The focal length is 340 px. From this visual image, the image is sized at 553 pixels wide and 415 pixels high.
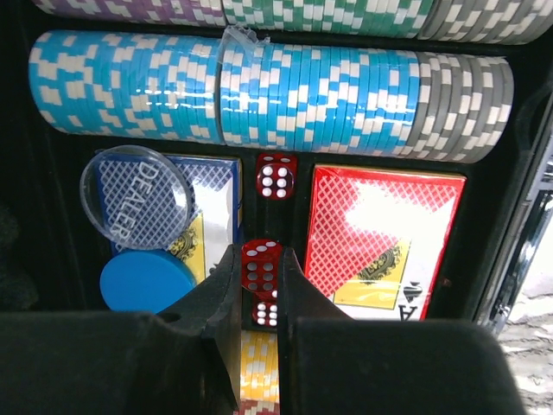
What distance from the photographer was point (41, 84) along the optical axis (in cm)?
11.9

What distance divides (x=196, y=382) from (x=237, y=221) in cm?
10.4

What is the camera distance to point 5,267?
148 mm

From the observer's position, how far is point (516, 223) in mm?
137

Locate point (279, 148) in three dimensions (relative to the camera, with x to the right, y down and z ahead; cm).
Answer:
(0.0, -2.5, 13.4)

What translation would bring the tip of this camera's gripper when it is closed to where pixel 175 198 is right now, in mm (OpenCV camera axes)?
(-40, -25, 2)

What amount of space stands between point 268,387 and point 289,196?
0.10m

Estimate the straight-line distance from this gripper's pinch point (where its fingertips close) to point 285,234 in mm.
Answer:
20

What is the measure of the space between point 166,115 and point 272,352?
0.13m

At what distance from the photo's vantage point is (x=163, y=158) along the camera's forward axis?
0.479 feet

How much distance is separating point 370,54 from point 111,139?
11.1cm

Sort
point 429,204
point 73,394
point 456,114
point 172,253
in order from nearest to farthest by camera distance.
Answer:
point 73,394 < point 456,114 < point 429,204 < point 172,253

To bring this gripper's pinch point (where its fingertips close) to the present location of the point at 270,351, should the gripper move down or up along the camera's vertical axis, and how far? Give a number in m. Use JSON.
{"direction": "down", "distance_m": 0.056}

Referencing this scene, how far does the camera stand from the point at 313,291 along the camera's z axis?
0.09 metres

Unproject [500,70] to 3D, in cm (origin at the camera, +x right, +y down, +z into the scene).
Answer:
(7.6, -4.8, 11.4)

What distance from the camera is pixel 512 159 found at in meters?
0.13

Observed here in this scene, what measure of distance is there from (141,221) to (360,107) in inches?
4.29

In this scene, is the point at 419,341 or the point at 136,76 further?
the point at 136,76

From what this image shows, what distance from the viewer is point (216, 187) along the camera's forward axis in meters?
0.15

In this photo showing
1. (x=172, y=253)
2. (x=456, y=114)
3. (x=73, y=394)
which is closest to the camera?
(x=73, y=394)

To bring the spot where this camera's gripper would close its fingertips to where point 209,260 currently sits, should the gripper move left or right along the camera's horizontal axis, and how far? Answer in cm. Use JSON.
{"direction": "left", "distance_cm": 2.8}

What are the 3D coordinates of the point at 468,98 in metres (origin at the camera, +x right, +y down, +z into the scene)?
(0.064, -0.038, 0.113)

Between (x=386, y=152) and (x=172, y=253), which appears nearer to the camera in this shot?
(x=386, y=152)

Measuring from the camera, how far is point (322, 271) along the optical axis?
0.548 feet

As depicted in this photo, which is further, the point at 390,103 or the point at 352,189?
the point at 352,189

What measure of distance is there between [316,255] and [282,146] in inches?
2.32

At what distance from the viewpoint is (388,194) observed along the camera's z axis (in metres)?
0.15
